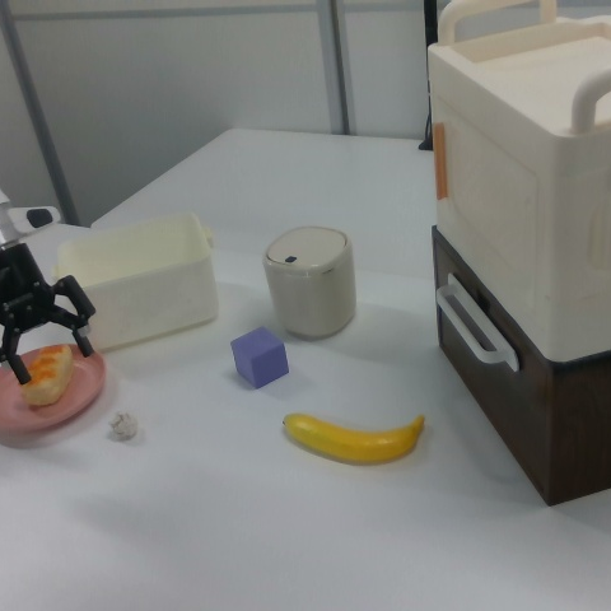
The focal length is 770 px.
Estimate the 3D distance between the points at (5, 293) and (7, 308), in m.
0.04
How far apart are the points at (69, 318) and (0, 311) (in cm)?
8.9
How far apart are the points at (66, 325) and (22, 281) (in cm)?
7.6
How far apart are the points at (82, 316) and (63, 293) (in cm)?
3.7
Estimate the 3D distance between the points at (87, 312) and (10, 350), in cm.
11.4
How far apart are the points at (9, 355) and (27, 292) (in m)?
0.09
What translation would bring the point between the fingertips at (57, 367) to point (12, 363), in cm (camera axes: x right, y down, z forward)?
-5.5, -0.6, -1.1
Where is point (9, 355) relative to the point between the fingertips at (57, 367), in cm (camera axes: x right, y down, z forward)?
-5.8, -1.6, -1.2
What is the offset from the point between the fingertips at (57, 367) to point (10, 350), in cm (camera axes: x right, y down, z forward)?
-5.6, -2.2, -1.3
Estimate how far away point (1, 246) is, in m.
0.95
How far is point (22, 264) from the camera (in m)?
0.96
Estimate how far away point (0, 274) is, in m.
0.95
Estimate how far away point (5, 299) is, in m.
0.98
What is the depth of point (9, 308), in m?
0.98
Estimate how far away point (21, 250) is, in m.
0.96
